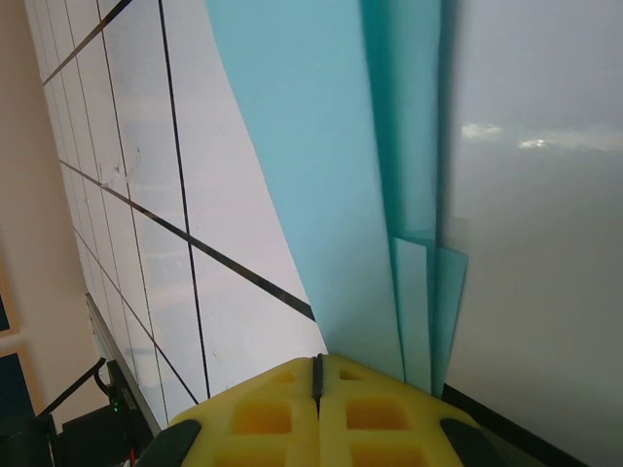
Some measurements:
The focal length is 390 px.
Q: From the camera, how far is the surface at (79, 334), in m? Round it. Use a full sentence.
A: Measured from the camera, the surface at (79, 334) is 0.65 meters away.
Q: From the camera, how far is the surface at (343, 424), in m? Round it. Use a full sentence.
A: Measured from the camera, the surface at (343, 424) is 0.06 meters away.
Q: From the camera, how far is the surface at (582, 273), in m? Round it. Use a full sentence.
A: Measured from the camera, the surface at (582, 273) is 0.05 meters away.
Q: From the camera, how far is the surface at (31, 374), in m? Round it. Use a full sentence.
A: Measured from the camera, the surface at (31, 374) is 0.63 meters away.
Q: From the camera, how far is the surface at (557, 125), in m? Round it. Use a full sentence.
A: Measured from the camera, the surface at (557, 125) is 0.05 meters away.
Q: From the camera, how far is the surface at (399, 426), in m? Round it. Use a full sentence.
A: Measured from the camera, the surface at (399, 426) is 0.07 meters away.
